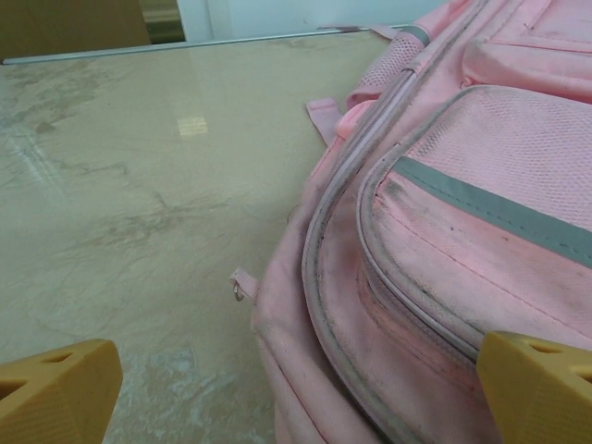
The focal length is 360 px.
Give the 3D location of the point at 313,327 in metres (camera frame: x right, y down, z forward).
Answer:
(0.008, 0.039, 0.131)

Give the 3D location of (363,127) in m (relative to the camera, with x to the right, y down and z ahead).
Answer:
(0.038, -0.049, 0.191)

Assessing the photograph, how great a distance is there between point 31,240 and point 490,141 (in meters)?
0.263

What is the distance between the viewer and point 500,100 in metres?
0.172

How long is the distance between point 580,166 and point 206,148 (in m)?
0.229

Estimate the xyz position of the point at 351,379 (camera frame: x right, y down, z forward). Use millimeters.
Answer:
(19, 51, 115)

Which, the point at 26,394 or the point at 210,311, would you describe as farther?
the point at 210,311

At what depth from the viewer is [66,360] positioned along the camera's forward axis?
0.078 m

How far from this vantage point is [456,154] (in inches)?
5.98

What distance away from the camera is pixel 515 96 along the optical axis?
173 mm

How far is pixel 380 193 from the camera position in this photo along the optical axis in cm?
14.2

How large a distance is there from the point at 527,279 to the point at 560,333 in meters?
0.018

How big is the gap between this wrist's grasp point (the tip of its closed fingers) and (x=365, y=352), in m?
0.036

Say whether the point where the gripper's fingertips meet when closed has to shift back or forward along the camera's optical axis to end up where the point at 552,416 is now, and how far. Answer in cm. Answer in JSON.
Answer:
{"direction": "back", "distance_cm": 2.5}

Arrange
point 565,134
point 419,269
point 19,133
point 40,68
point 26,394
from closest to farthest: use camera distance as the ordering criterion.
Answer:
point 26,394 → point 419,269 → point 565,134 → point 19,133 → point 40,68

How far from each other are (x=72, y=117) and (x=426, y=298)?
33.1 cm

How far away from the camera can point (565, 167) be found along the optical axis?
0.463ft

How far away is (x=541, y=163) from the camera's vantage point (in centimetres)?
14.4

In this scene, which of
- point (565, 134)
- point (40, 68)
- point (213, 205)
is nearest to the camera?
point (565, 134)

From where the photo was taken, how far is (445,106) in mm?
175

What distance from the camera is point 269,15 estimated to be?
1.576 feet

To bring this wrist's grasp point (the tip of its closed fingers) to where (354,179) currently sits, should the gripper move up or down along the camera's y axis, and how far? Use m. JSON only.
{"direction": "up", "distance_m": 0.053}

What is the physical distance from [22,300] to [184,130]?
0.541 feet

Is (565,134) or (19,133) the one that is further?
(19,133)

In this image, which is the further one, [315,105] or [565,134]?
[315,105]

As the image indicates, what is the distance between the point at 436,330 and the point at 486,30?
0.213 metres

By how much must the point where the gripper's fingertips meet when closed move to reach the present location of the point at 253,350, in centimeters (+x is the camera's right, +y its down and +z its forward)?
(-1.9, 2.9, 8.1)
